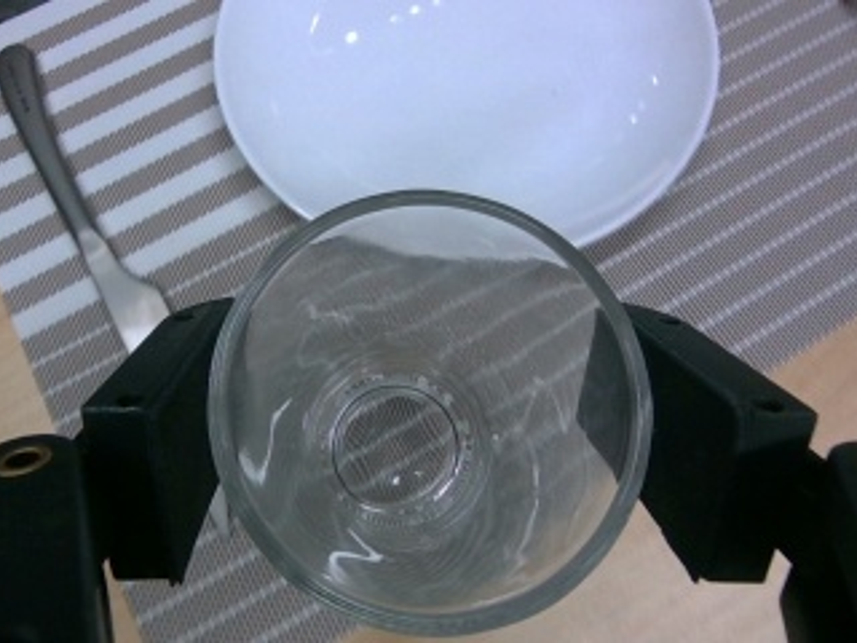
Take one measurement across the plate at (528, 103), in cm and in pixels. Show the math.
True size ≈ 18.3 cm
Opposite edges: (228, 123), (705, 123)
Apparent size = 705 − 228 = 477 px
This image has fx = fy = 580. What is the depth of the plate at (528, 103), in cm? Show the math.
Distance = focal length × true size ÷ apparent size = 580 × 18.3 ÷ 477 = 22.3 cm
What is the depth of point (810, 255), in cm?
22.1
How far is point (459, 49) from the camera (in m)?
0.25
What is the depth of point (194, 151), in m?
0.24
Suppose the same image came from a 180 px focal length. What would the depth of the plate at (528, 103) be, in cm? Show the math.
Distance = focal length × true size ÷ apparent size = 180 × 18.3 ÷ 477 = 6.9 cm
